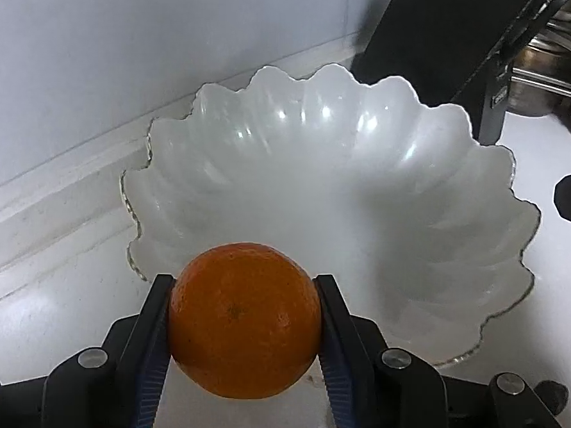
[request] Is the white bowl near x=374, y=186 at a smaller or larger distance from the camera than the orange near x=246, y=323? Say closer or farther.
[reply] farther
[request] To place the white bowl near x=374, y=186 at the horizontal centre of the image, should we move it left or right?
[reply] left
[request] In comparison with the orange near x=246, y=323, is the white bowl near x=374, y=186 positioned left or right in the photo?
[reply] right
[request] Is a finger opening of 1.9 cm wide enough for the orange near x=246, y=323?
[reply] no
